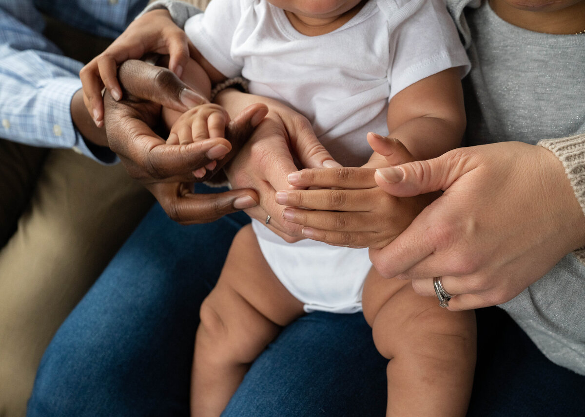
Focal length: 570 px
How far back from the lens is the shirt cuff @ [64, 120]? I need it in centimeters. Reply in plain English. The distance between the lens and the shirt cuff @ [64, 120] is 57.3 cm.
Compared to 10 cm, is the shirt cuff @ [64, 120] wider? no
